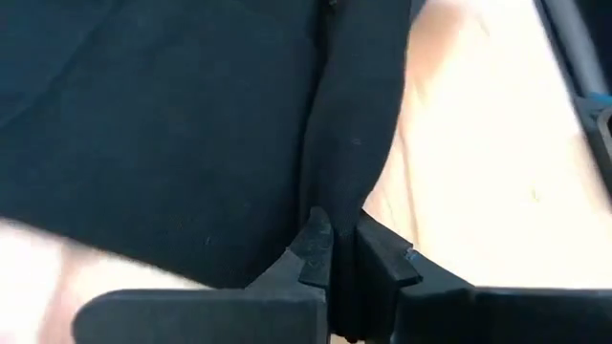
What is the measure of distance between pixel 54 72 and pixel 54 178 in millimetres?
39

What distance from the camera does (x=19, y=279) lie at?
8.5cm

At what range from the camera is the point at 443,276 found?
0.202 feet

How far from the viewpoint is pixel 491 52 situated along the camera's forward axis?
0.17 metres

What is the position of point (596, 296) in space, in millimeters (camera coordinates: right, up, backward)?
(32, -14, -35)

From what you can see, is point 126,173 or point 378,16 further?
point 378,16

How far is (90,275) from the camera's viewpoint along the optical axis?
8.8 centimetres

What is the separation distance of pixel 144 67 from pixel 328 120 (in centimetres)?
7.0

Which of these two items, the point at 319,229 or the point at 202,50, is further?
the point at 202,50

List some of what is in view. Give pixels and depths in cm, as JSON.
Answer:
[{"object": "flat strip", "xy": [173, 125], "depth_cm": 10.9}]

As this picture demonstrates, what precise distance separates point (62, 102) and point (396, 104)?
0.384 ft

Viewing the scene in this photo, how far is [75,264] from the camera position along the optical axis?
8.7 centimetres

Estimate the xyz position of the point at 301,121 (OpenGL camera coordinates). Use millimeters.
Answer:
(-3, 21, -121)

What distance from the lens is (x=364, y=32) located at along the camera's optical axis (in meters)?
0.13

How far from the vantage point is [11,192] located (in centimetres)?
9.0

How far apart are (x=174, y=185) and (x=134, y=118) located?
28 mm

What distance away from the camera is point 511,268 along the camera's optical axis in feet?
0.41

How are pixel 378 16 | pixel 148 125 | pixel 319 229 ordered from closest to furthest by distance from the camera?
pixel 319 229
pixel 148 125
pixel 378 16
